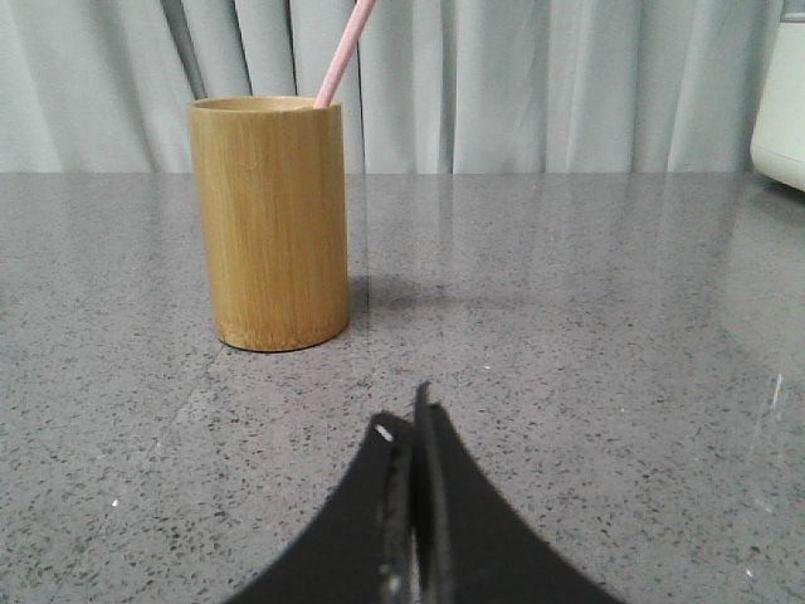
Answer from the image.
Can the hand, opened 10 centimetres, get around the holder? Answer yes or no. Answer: Yes.
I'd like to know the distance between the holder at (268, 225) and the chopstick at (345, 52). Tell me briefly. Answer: ~9.4 centimetres
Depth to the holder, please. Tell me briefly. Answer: About 31.8 centimetres from the camera.
